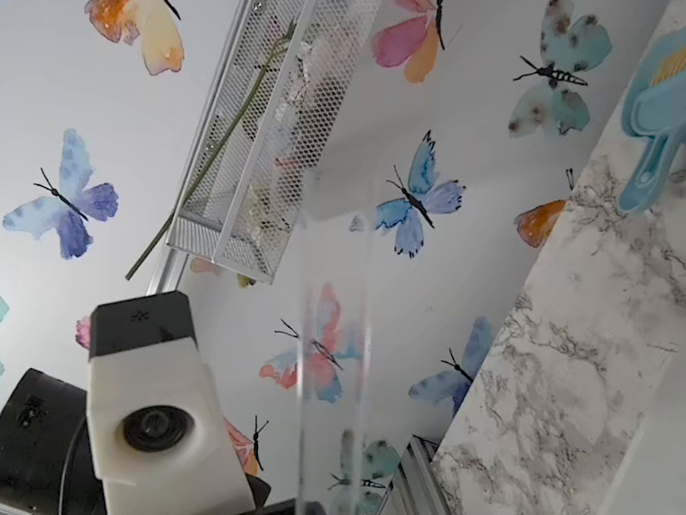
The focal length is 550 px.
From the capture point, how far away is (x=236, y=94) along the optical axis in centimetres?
54.2

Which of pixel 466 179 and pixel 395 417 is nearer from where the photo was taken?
pixel 466 179

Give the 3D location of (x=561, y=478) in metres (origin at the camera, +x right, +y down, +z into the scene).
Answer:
(0.187, 0.179, 0.472)

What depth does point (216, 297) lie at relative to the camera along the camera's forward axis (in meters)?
0.676

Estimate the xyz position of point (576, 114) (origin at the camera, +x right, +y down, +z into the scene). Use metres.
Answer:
(0.271, -0.153, 0.678)

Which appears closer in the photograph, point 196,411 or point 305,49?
point 196,411

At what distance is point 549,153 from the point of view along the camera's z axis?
686 mm

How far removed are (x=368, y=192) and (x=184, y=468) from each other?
552 mm

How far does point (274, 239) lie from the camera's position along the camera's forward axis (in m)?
0.511

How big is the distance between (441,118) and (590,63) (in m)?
0.176

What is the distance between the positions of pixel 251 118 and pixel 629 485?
41.4 cm

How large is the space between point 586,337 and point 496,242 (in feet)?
0.695

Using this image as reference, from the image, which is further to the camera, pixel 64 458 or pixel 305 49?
pixel 305 49

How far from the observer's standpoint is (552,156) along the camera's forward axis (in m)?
0.687

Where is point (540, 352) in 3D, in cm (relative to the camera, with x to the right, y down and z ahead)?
(19.8, 9.2, 56.4)

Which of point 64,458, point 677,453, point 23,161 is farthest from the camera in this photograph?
point 23,161

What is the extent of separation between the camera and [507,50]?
656mm

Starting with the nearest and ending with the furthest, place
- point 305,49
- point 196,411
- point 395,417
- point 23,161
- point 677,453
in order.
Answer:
point 196,411
point 677,453
point 305,49
point 23,161
point 395,417

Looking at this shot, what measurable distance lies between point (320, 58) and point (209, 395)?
37.6cm

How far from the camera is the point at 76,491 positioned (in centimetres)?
19.5

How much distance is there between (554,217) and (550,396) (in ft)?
0.835

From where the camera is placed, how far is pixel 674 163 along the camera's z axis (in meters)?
0.498

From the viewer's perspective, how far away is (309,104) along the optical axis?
1.536ft
